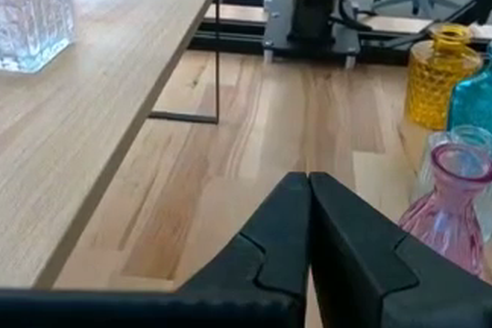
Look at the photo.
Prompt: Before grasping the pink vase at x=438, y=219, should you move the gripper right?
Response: Yes

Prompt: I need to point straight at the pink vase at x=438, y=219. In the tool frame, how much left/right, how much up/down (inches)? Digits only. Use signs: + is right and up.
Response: 3.7, -4.4

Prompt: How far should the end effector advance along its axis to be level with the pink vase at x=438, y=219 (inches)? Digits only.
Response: 6.5

